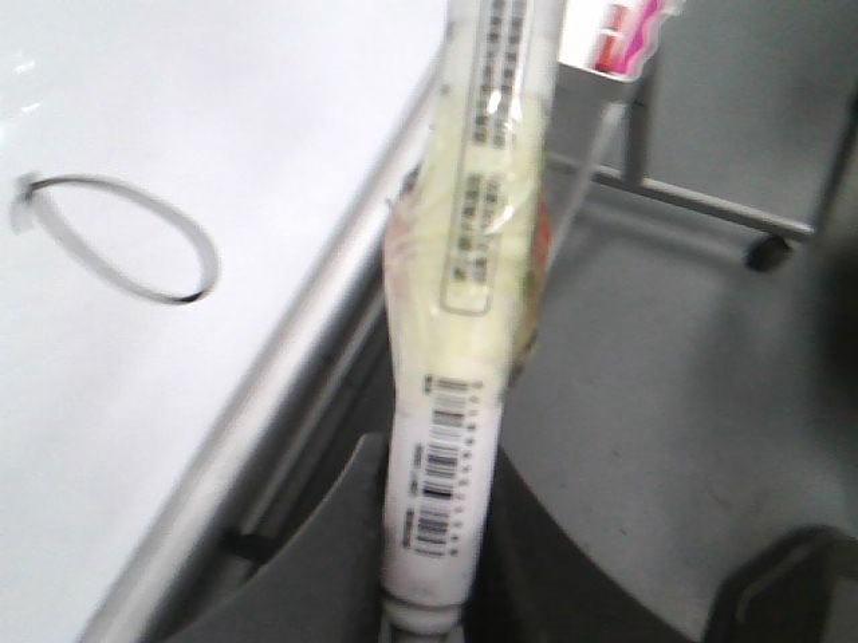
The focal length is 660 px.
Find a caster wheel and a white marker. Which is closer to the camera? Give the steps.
Caster wheel: pixel (764, 247), depth ≈ 114.5 cm
White marker: pixel (463, 336), depth ≈ 8.1 cm
Depths: 8.1 < 114.5
Answer: white marker
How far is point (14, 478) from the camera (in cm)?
22.5
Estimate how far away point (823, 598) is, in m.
0.766
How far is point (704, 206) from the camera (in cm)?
119.2
